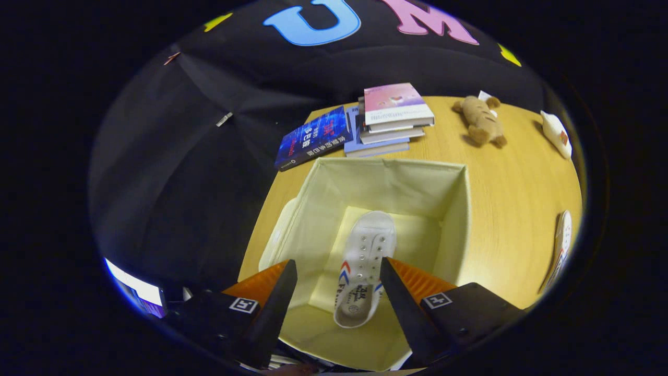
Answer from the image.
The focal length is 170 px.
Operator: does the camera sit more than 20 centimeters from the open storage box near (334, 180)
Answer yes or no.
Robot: yes
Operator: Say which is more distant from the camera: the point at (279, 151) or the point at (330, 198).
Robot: the point at (279, 151)
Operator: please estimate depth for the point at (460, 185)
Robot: 15.8 centimeters
